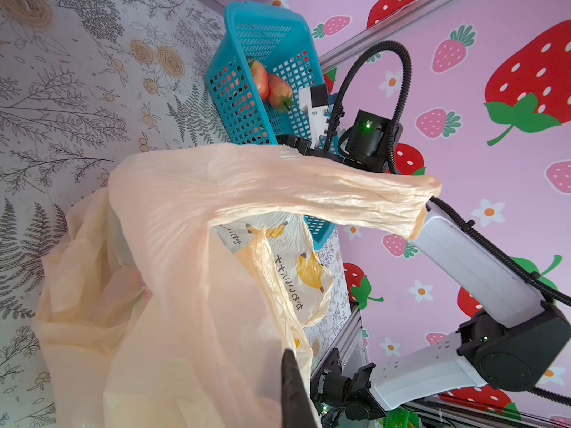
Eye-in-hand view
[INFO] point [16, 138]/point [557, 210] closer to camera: point [16, 138]
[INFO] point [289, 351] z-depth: 0.087 metres
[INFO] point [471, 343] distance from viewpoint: 0.346 metres
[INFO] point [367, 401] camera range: 0.466 metres
